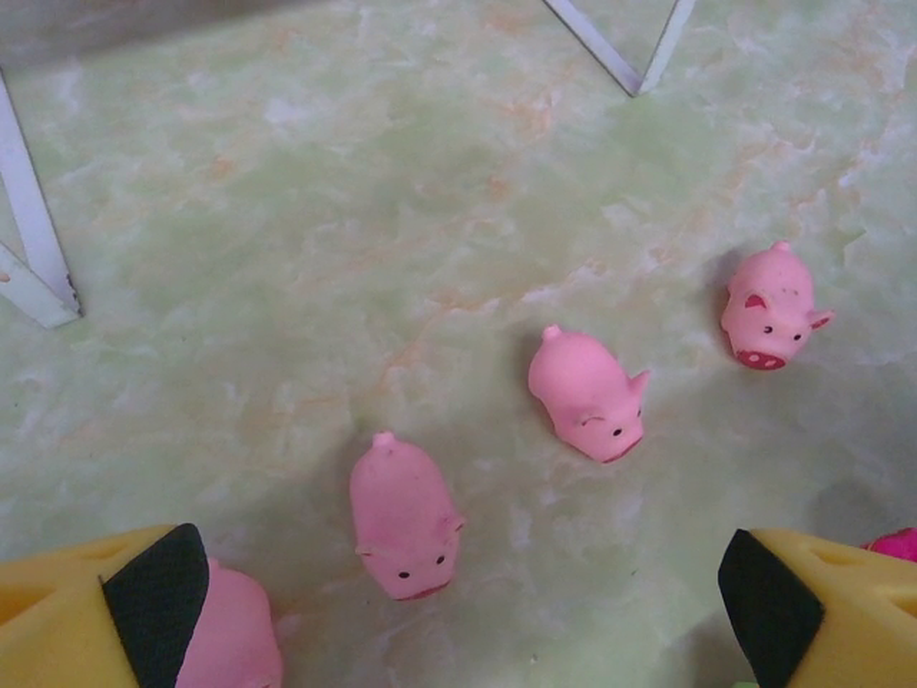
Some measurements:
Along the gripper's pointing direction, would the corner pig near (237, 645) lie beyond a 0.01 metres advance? yes
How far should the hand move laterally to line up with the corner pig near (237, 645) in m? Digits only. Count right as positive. -0.060
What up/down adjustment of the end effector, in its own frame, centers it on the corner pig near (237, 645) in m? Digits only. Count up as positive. -0.069
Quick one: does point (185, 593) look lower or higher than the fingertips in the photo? lower
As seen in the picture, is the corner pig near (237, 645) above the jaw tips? no
